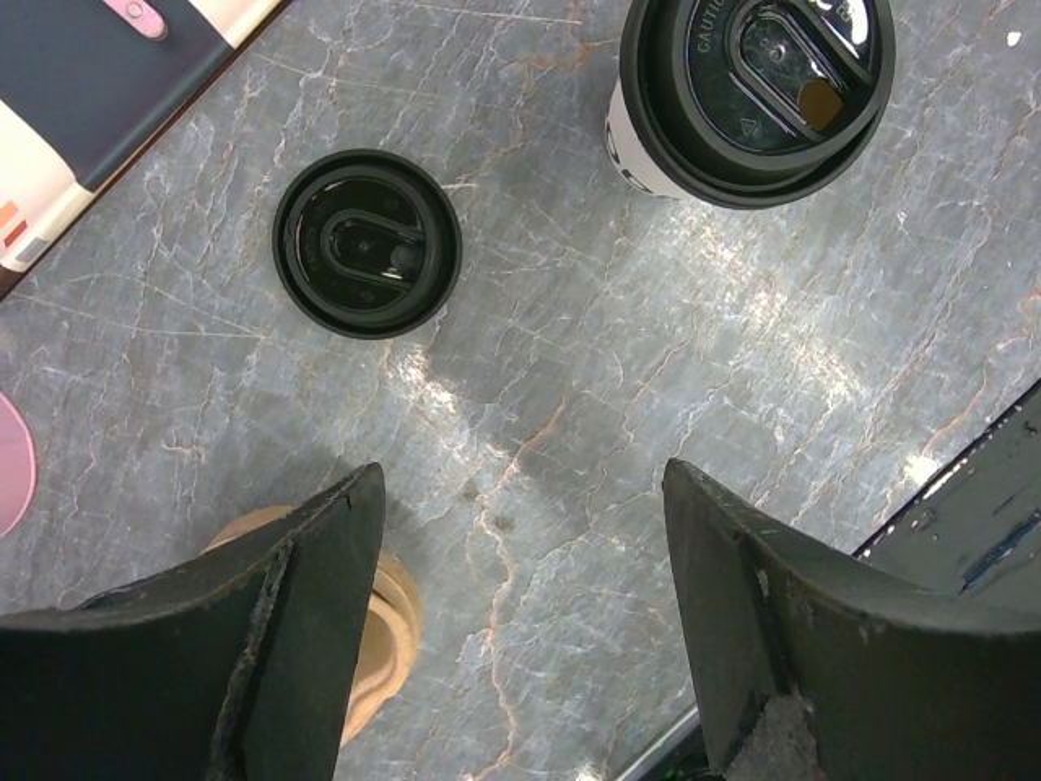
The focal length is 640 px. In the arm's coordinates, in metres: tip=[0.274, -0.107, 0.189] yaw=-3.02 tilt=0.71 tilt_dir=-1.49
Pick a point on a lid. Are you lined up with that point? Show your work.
Lid: pixel (366, 239)
Spot straight below the gripper: (516, 369)
Offset right in the picture ≈ -0.068 m
Offset up in the picture ≈ 0.064 m
Picture right, in the arm's axes = (cos(yaw), sin(yaw)) = (cos(-3.02), sin(-3.02)) = (-0.993, -0.121)
Picture up, in the arm's axes = (-sin(yaw), cos(yaw)) = (0.121, -0.993)
Move = offset right × picture right + offset up × picture up = -0.068 × (-0.993, -0.121) + 0.064 × (0.121, -0.993) = (0.075, -0.055) m
Goal = tip + move = (0.274, -0.107) + (0.075, -0.055) = (0.349, -0.162) m
Length of the move = √(0.075² + (-0.055)²) = 0.093 m
Lined up (within 0.02 m)? 0.093 ≥ 0.02, so no
